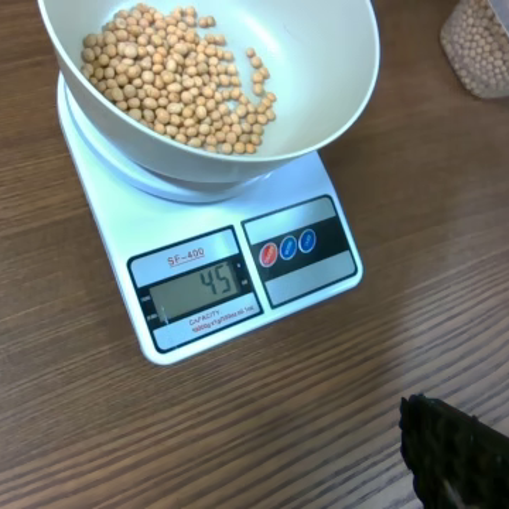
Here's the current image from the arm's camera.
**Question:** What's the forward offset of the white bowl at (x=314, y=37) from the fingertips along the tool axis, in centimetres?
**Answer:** 22.2 centimetres

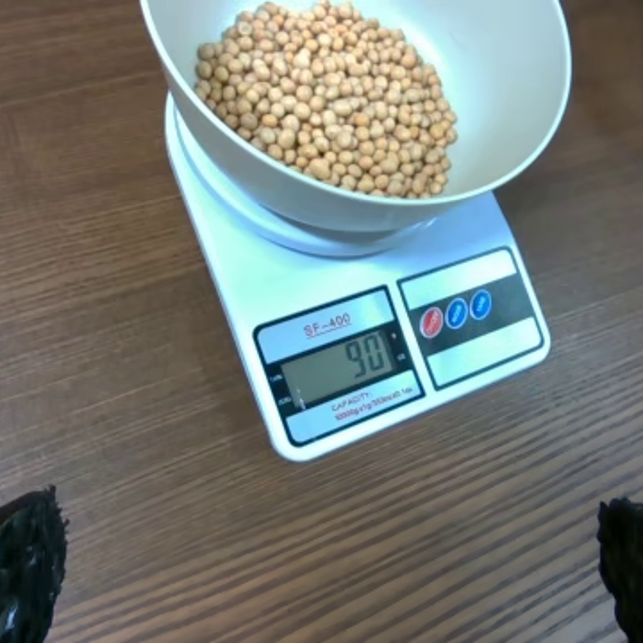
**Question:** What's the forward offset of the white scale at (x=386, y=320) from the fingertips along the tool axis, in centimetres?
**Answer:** 17.0 centimetres

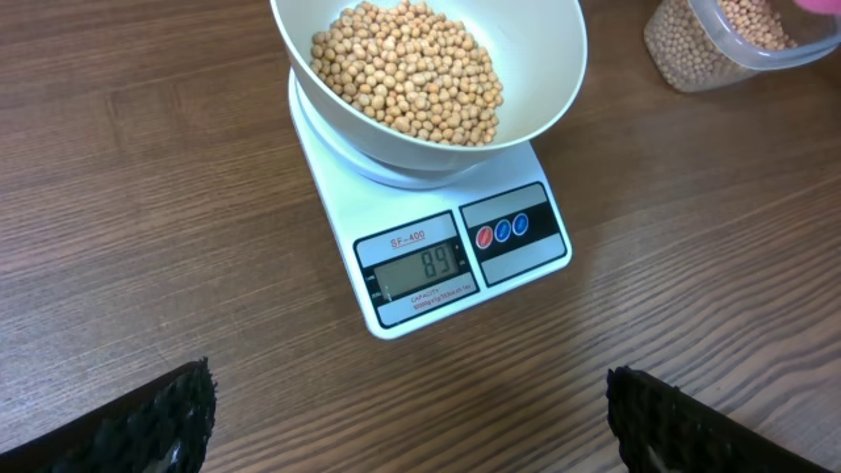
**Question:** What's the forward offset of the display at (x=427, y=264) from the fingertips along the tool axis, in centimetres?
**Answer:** 15.6 centimetres

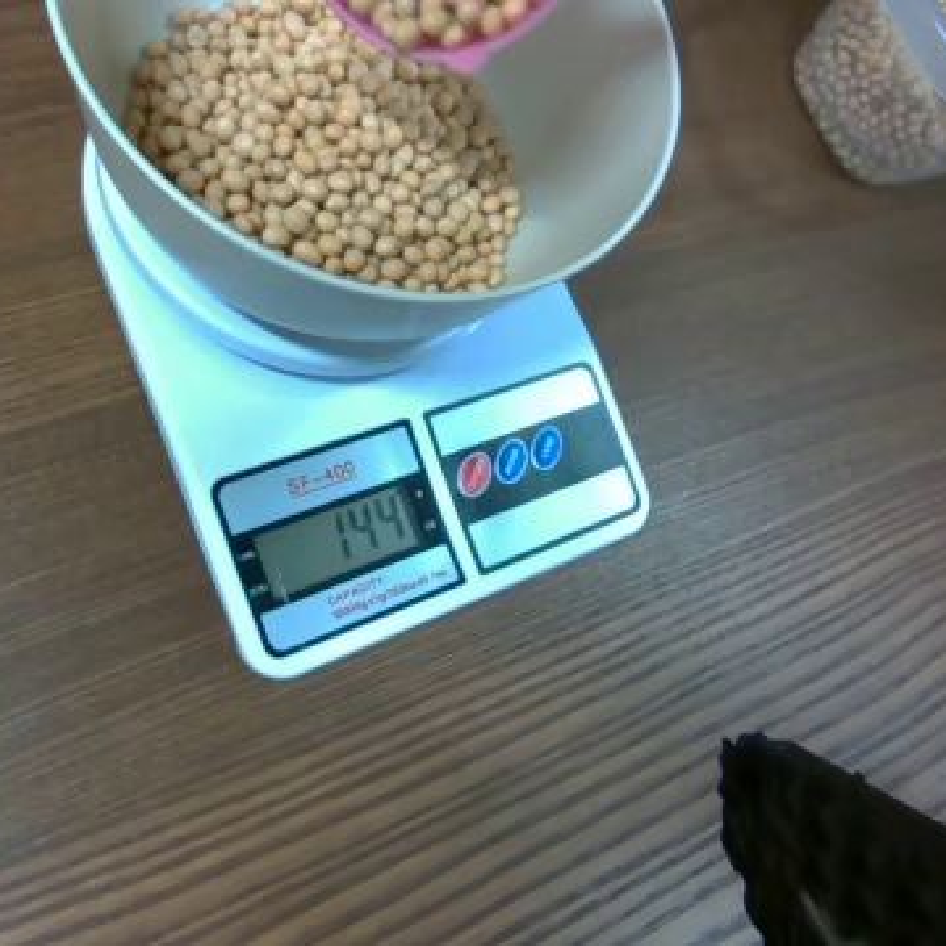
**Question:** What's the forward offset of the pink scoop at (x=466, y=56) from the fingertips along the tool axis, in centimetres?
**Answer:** 17.0 centimetres

